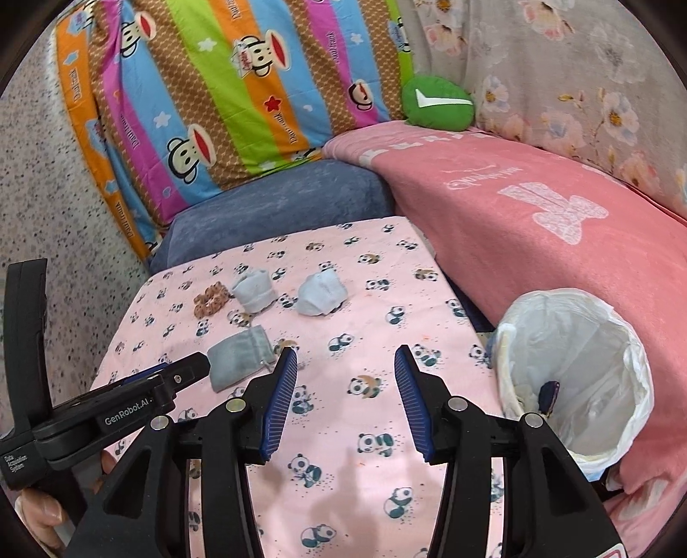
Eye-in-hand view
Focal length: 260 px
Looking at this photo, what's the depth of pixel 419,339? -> Approximately 0.310 m
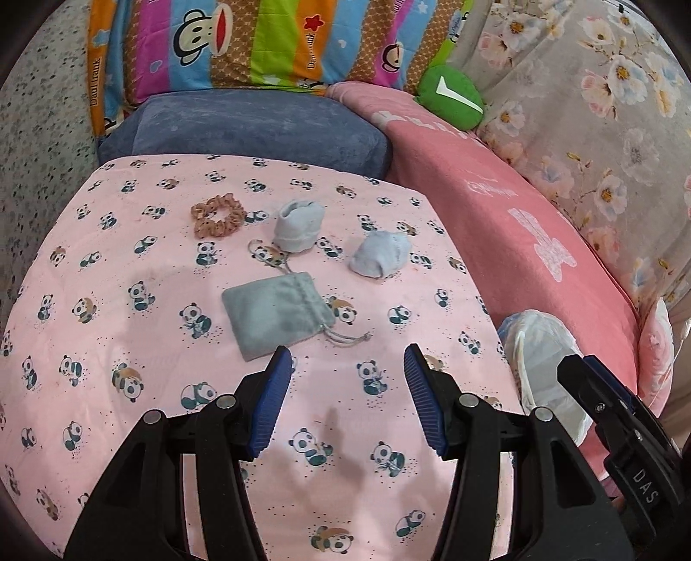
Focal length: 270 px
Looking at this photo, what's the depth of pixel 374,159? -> Approximately 0.753 m
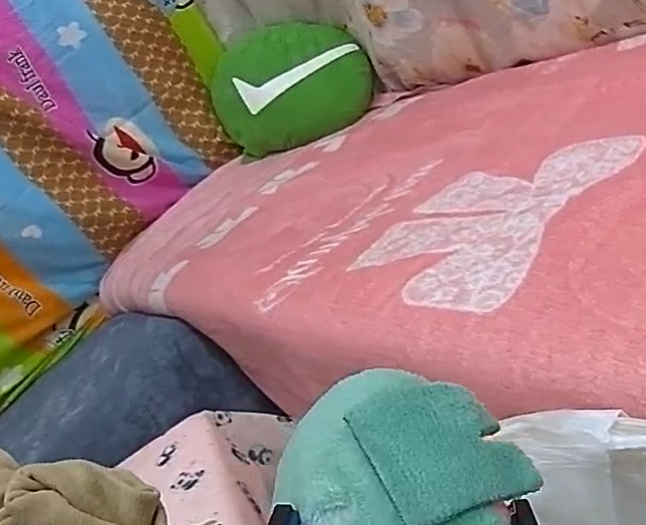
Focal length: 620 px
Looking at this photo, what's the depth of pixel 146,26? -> Approximately 1.280 m
